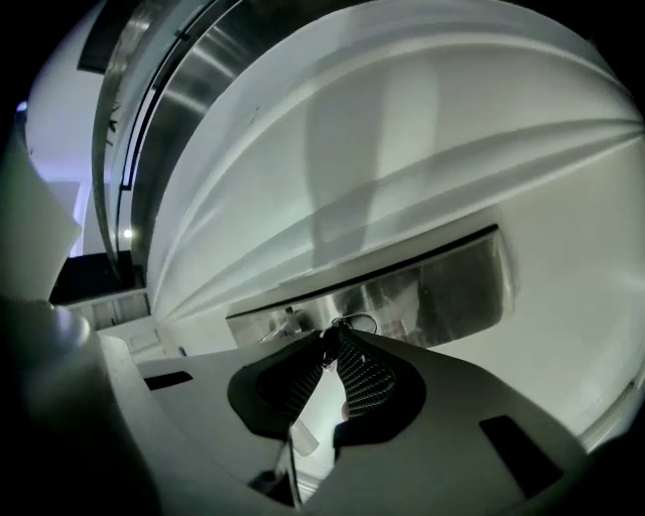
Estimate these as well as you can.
[request] Order point (435,185) and the point located at (328,341) by distance to the camera: which is closest?
[reply] point (435,185)
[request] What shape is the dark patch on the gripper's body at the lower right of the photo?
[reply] It is roughly a slanted rectangle.
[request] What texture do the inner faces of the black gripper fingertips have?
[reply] Rows of small raised bumps or ridges
[request] Give an estimate of the distance between point (435,185) and the point located at (328,341). (in centimetres) Digits only.
[reply] 11.9
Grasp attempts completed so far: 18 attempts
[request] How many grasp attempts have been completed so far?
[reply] 18 grasp attempts have been completed so far.
[request] Depth of point (435,332) from the viewer (centimetres)? Digits only.
[reply] 9.0
[request] I want to know how far point (350,316) is from the camera. (in centimetres) Digits only.
[reply] 11.2
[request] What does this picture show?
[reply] A wide-angle view past a gripper with black textured fingertips, facing a large white appliance-like surface with a recessed shiny metal panel.
